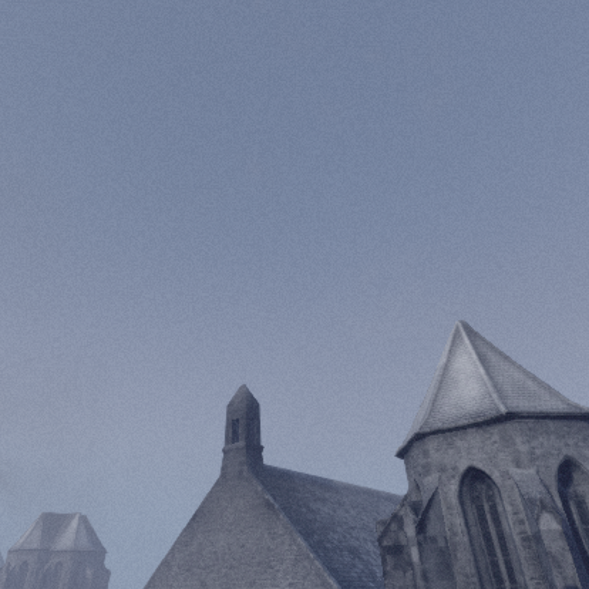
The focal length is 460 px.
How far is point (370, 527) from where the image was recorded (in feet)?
90.3

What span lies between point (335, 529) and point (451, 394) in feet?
39.7

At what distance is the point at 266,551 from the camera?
21.7 m

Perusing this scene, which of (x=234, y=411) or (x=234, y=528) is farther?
(x=234, y=411)

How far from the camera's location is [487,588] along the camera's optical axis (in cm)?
1344

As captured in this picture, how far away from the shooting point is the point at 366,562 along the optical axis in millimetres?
23060

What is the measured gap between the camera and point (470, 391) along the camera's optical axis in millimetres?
15996

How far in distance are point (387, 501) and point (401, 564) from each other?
19.5 metres

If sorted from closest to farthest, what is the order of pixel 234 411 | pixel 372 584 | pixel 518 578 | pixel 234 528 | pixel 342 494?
pixel 518 578, pixel 372 584, pixel 234 528, pixel 234 411, pixel 342 494

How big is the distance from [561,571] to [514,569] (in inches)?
77.0

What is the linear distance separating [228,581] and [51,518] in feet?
189

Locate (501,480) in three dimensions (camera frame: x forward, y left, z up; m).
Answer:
(13.93, -5.82, -5.30)

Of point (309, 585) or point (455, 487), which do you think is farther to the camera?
point (309, 585)

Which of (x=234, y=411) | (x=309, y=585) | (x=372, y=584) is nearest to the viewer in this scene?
(x=309, y=585)

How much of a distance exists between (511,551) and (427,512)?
2.21 metres

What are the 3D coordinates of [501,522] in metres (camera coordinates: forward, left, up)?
(13.88, -5.74, -6.43)

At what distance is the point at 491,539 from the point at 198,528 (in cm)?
1620

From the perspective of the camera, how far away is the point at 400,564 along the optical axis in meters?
16.3

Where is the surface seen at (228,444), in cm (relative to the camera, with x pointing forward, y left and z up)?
(2608, 380, -843)

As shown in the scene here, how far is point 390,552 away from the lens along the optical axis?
16.5 meters

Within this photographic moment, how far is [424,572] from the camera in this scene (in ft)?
44.1

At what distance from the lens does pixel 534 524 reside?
12554 mm

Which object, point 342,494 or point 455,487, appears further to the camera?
point 342,494
